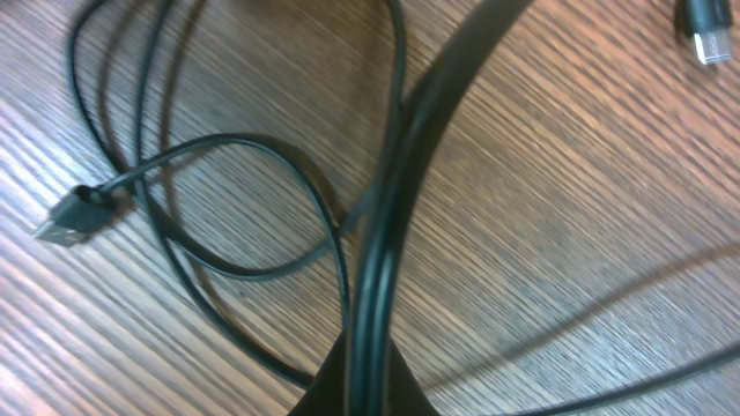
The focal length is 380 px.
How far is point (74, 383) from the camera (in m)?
0.151
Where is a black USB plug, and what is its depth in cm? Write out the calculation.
Position in the image: (83, 213)
Opposite edges: (61, 199), (87, 238)
Apparent size = √((87 - 61)² + (238 - 199)²) = 47 px
Actual size ≈ 1.7 cm
Depth = focal length × actual size / apparent size = 380 × 1.7 / 47 = 13.7 cm
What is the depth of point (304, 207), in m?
0.129
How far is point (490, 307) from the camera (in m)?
0.125
